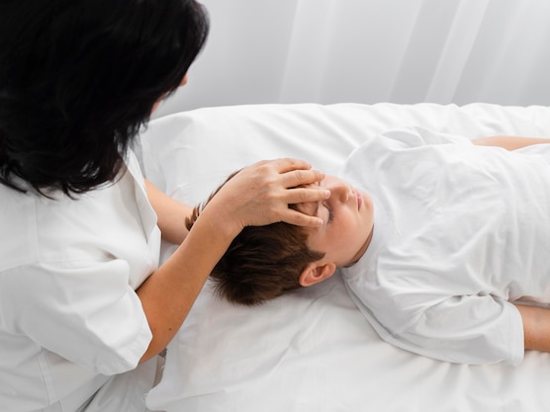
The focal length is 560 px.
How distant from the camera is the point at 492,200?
118 cm

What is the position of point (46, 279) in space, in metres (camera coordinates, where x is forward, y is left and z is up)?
(0.78, 0.31, -0.10)

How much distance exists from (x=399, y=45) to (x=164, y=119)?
0.99m

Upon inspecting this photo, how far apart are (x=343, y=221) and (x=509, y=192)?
1.18 ft

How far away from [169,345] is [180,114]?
65cm

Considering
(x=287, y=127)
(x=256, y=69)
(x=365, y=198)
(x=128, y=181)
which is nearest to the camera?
(x=128, y=181)

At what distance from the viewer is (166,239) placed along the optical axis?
4.29 feet

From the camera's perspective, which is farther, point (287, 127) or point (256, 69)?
point (256, 69)

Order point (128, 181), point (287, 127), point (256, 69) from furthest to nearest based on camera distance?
point (256, 69)
point (287, 127)
point (128, 181)

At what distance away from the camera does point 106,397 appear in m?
1.11

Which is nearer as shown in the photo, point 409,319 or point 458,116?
point 409,319

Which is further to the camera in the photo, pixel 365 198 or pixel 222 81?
pixel 222 81

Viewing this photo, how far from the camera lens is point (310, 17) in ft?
6.22

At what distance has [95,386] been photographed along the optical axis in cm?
109

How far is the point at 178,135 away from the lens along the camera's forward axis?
58.1 inches

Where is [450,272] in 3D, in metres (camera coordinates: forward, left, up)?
(1.11, -0.34, -0.13)

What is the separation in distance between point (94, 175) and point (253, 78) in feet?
4.68

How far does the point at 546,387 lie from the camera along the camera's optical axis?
1074mm

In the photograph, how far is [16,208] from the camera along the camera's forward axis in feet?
2.58

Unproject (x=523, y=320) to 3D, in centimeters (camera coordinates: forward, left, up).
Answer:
(110, -49, -22)

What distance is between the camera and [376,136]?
4.47ft

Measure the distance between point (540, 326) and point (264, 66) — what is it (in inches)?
53.4

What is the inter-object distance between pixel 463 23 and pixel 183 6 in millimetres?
1542
